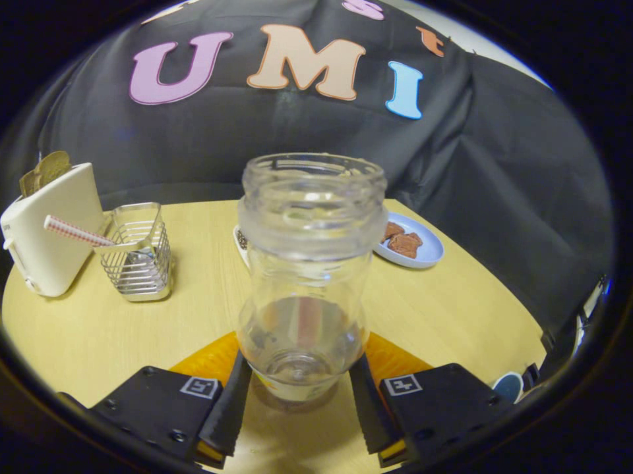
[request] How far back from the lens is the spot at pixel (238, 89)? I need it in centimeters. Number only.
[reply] 37.2
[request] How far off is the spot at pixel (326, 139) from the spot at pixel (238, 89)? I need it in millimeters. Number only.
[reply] 279
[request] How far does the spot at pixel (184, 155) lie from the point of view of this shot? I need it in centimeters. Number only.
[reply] 43.6
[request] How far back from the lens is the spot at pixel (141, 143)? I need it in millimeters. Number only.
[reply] 362
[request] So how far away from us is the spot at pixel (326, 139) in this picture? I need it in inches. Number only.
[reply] 20.7
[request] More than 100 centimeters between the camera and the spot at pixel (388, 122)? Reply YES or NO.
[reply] NO
